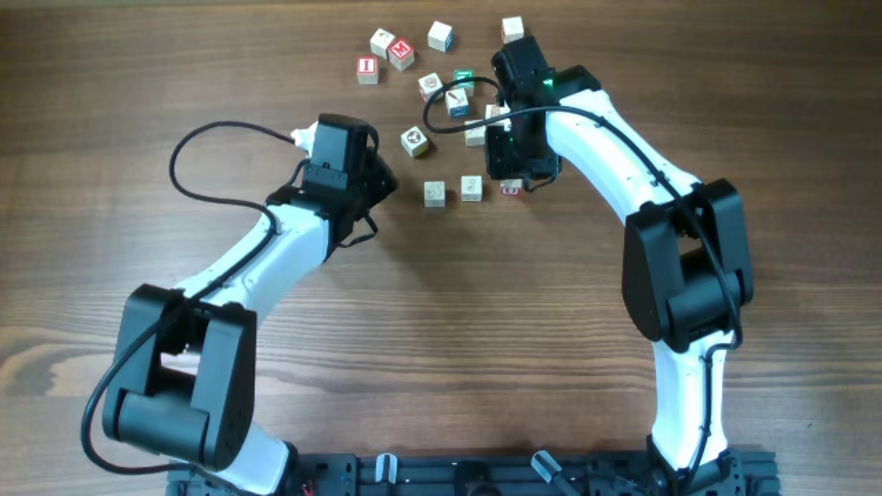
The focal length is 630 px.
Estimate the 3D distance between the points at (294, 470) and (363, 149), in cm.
36.7
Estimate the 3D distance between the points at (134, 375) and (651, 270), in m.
0.401
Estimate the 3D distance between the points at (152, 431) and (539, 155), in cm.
53.2
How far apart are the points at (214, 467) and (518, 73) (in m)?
0.513
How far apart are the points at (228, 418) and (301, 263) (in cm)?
17.8
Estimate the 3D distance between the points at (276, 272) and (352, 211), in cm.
15.9
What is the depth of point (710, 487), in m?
0.687
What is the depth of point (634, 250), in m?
0.518
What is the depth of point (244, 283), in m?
0.500
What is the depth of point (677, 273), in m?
0.513
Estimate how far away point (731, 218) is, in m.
0.509
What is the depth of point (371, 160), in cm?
79.9
